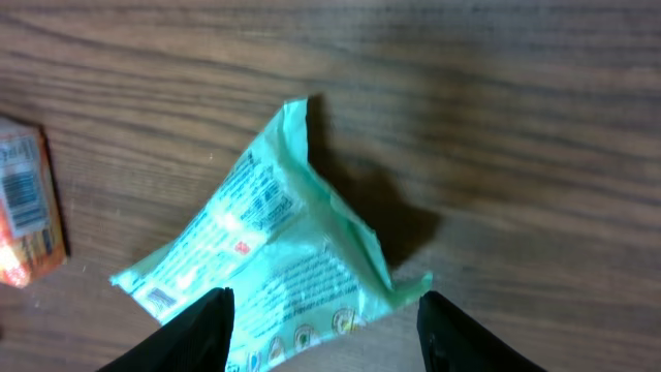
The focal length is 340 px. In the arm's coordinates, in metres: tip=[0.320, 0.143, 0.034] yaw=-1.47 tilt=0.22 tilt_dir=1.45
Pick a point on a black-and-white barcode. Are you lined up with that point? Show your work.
Black-and-white barcode: at (22, 186)
Spot straight below the gripper: (339, 270)
Error right in the image ≈ -0.146 m
Error up in the image ≈ 0.012 m
Image right, in the arm's axes = (cos(yaw), sin(yaw)) = (cos(-1.47), sin(-1.47)) = (0.101, -0.995)
Image up, in the arm's axes = (-sin(yaw), cos(yaw)) = (0.995, 0.101)
Move = error right × image right + error up × image up = -0.146 × (0.101, -0.995) + 0.012 × (0.995, 0.101) = (-0.003, 0.146) m
Target = tip + move = (0.320, 0.143) + (-0.003, 0.146) = (0.317, 0.289) m
Distance to move = √((-0.003)² + 0.146²) = 0.146 m
Lined up (within 0.02 m)? 0.146 ≥ 0.02, so no
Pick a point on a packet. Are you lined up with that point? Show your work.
Packet: at (33, 252)
Spot straight below the gripper: (339, 270)
Error right in the image ≈ -0.149 m
Error up in the image ≈ -0.022 m (as if seen from straight overhead; perspective puts the point's pixel above the landing spot)
Image right, in the arm's axes = (cos(yaw), sin(yaw)) = (cos(-1.47), sin(-1.47)) = (0.101, -0.995)
Image up, in the arm's axes = (-sin(yaw), cos(yaw)) = (0.995, 0.101)
Move = error right × image right + error up × image up = -0.149 × (0.101, -0.995) + (-0.022) × (0.995, 0.101) = (-0.037, 0.146) m
Target = tip + move = (0.320, 0.143) + (-0.037, 0.146) = (0.283, 0.289) m
Distance to move = √((-0.037)² + 0.146²) = 0.151 m
Lined up (within 0.02 m)? 0.151 ≥ 0.02, so no
